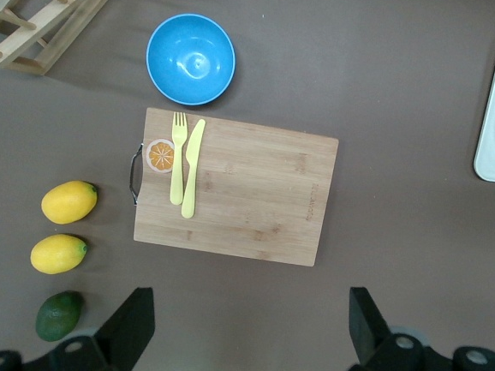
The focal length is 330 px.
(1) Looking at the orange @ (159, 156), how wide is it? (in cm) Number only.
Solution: 4.6
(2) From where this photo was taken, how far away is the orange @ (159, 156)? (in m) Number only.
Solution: 0.566
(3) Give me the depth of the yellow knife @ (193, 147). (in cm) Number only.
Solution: 56.4
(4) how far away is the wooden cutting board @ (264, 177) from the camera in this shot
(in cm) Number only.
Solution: 57.9
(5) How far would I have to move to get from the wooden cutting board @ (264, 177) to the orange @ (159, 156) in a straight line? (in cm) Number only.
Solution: 18.2
